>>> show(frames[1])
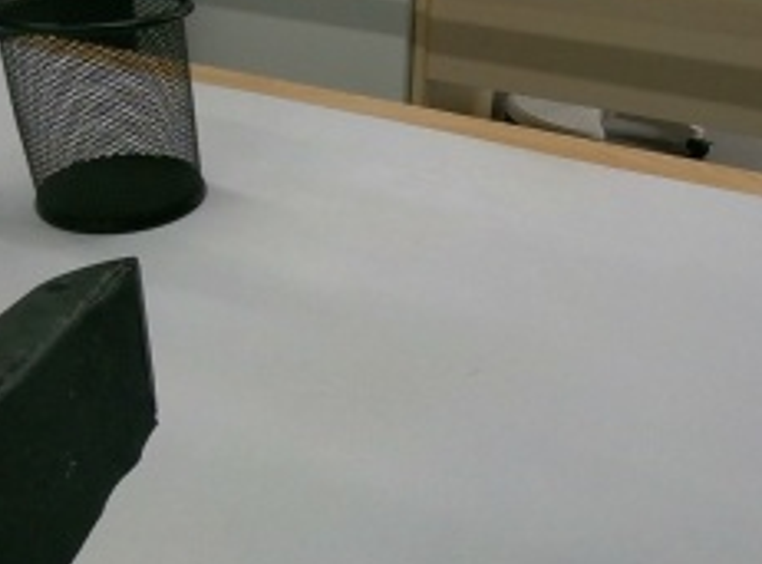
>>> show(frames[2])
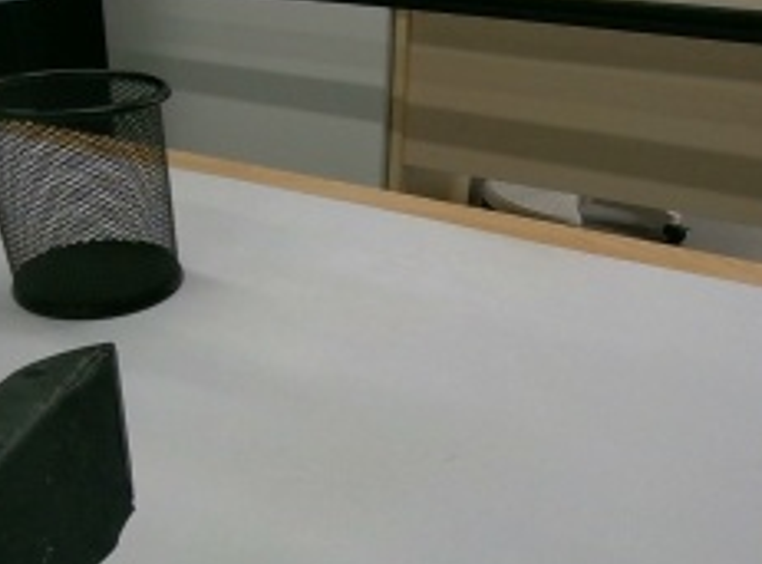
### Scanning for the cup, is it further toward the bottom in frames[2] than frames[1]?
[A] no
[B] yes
B

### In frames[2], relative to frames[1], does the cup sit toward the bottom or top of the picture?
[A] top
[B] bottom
B

